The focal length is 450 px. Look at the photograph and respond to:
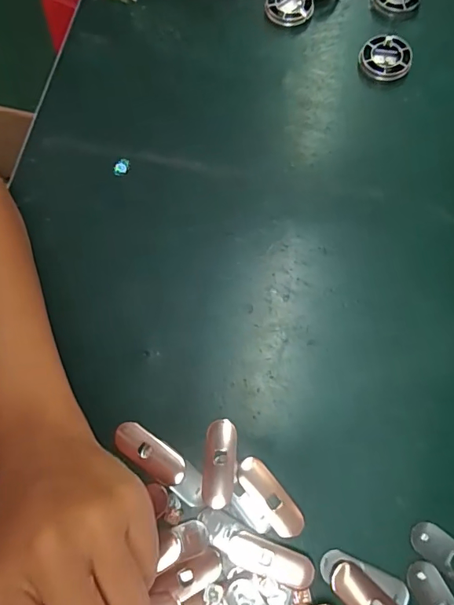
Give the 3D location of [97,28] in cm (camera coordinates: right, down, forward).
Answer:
(-10.7, -22.7, 37.5)

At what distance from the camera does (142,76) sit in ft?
1.201

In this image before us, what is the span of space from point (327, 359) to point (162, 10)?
0.318 m

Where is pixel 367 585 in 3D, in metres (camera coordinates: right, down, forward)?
(0.080, 0.160, 0.256)

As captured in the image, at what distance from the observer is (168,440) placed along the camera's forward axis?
0.931 ft

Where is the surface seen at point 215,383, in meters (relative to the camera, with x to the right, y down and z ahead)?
(-0.007, 0.052, 0.294)

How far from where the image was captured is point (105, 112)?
0.359 metres

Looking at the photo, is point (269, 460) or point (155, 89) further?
point (155, 89)

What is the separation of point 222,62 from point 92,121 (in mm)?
114

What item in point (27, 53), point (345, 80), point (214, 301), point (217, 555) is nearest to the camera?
point (217, 555)

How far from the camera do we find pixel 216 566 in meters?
0.262

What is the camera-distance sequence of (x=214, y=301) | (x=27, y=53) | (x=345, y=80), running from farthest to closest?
(x=27, y=53) → (x=345, y=80) → (x=214, y=301)

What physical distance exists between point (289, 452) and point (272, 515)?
0.037m

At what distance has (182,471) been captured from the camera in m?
0.277

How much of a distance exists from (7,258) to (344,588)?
281 millimetres

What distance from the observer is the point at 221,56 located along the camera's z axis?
36.5 centimetres

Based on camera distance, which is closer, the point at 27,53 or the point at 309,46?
the point at 309,46

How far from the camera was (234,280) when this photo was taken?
1.027 ft

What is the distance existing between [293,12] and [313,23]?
19 mm

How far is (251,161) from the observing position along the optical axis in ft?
1.107

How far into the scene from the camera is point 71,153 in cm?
34.6

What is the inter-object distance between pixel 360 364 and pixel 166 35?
0.304 metres

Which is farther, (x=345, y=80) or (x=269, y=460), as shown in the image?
(x=345, y=80)
